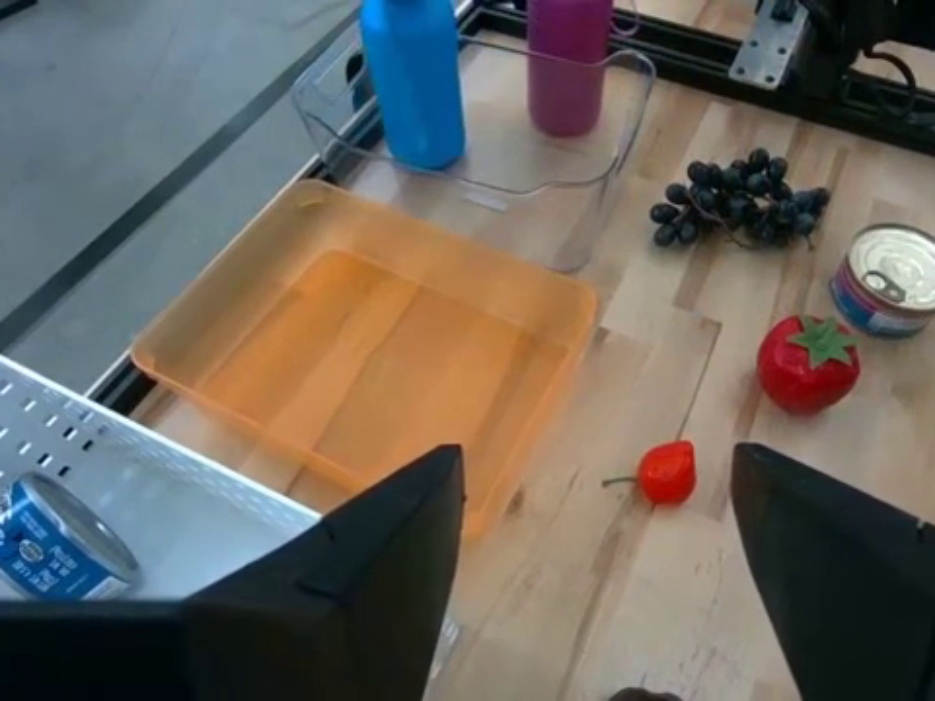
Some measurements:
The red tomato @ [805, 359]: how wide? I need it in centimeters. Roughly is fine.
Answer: around 6 cm
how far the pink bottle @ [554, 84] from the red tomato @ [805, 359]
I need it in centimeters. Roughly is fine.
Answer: around 33 cm
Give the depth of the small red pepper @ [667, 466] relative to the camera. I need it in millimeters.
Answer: around 396 mm
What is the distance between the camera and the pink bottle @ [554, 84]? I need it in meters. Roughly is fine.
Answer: around 0.56 m
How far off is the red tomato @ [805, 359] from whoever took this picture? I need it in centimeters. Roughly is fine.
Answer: around 41 cm
